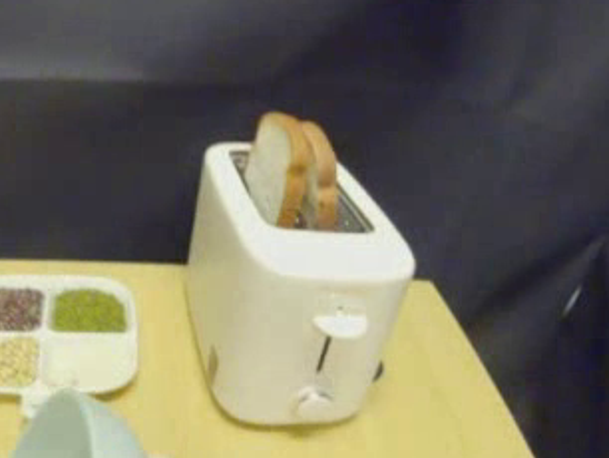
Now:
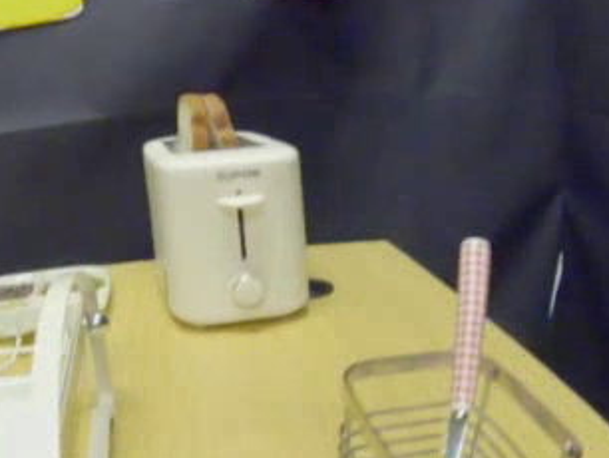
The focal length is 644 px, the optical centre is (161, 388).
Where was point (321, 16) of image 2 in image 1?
[433, 6]
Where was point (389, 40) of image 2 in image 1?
[494, 46]
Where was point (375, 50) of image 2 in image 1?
[475, 54]
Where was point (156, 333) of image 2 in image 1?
[192, 417]
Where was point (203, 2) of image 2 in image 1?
out of view
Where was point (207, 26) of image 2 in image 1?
out of view
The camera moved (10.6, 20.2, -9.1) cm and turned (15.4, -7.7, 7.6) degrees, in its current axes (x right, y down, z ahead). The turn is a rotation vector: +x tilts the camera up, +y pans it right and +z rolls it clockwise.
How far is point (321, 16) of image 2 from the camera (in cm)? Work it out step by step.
In image 1: (433, 6)
Lens distortion: too large to triangulate
Depth ≈ 70.8 cm
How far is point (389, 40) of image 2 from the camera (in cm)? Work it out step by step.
In image 1: (494, 46)
Lens distortion: too large to triangulate
Depth ≈ 72.4 cm
